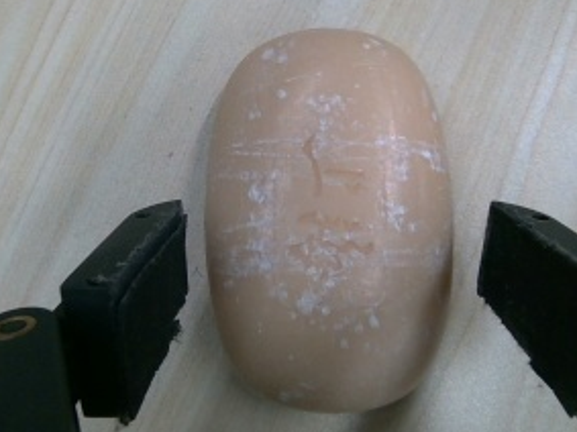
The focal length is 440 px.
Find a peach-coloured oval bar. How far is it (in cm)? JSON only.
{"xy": [329, 196], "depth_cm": 9.6}
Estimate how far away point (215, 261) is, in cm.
10.1
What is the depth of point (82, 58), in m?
0.13
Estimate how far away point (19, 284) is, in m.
0.12
